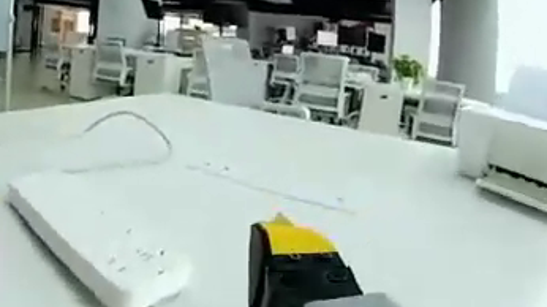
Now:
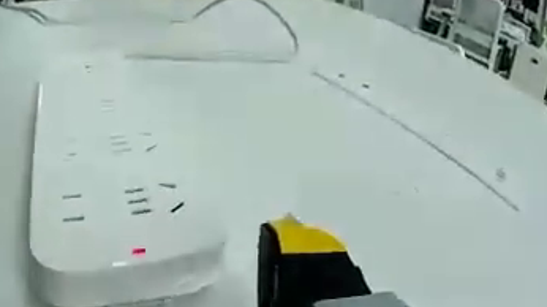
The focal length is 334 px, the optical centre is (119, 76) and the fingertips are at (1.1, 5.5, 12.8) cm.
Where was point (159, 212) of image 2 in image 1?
[155, 256]
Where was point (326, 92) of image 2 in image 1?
[201, 179]
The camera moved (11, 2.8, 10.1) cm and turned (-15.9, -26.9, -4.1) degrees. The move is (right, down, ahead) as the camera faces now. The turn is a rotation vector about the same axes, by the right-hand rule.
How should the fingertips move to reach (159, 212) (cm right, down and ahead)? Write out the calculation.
Match in image 1: (155, 256)
Lens distortion: large, but it mostly cancels out here
With the camera's turn undone = (155, 256) rotated by (15.9, 26.9, 4.1) degrees = (310, 175)
Shift in x = 310 - 159 = 151 px
Pixels from centre = 310 - 119 = 191 px
Depth = (focal length * move right - pixels from centre * move ahead) / shift = (334 * 11 - 191 * 10.1) / 151 = (3674 - 1929.1) / 151 = 1744.9 / 151 = 11.6 cm
Right of the camera: about 1.5 cm
Down from the camera: about 5.0 cm
From the fingertips = (right, down, depth) - fingertips = (1.5, 5.0, 11.6) - (1.1, 5.5, 12.8) = (0.4, -0.5, -1.2) cm
Between the fingers? yes
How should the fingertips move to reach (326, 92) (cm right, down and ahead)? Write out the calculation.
Match in image 1: (201, 179)
Lens distortion: too large to triangulate
Estimated depth: about 29.2 cm
Right of the camera: about 21.0 cm
Down from the camera: about 1.6 cm
From the fingertips = (right, down, depth) - fingertips = (21.0, 1.6, 29.2) - (1.1, 5.5, 12.8) = (19.9, -3.9, 16.4) cm
Between the fingers? no
